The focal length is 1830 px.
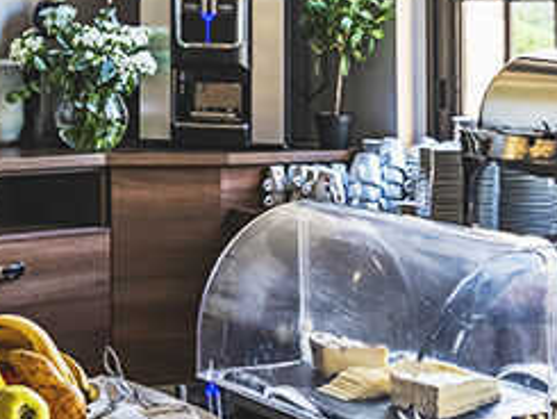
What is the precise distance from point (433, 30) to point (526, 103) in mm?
1242

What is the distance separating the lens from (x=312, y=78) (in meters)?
5.21

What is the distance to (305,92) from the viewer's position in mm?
5209

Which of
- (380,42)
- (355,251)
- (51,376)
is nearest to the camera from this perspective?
(51,376)

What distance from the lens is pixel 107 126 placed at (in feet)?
15.5

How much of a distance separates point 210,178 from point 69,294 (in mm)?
469

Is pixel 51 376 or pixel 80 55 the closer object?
pixel 51 376

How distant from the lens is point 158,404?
2.21 m

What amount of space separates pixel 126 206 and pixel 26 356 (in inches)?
105

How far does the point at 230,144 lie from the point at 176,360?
591mm

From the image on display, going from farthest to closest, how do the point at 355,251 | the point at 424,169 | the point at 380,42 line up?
the point at 380,42 > the point at 424,169 > the point at 355,251

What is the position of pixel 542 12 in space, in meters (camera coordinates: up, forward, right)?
(0.49, 4.62, 0.66)

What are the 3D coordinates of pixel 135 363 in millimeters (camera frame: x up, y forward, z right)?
(-395, 4694, -369)

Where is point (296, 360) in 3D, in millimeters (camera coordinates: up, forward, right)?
(-195, 2360, 23)

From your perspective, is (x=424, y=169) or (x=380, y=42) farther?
(x=380, y=42)

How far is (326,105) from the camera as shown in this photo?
5.24 meters

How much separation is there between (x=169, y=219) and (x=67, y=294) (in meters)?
0.33

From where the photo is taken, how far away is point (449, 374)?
201 cm

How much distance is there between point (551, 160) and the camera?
370 cm

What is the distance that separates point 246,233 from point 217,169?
216cm

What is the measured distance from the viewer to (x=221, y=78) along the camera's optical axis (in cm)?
486

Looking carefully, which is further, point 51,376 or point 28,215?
point 28,215

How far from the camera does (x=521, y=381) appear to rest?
209 centimetres
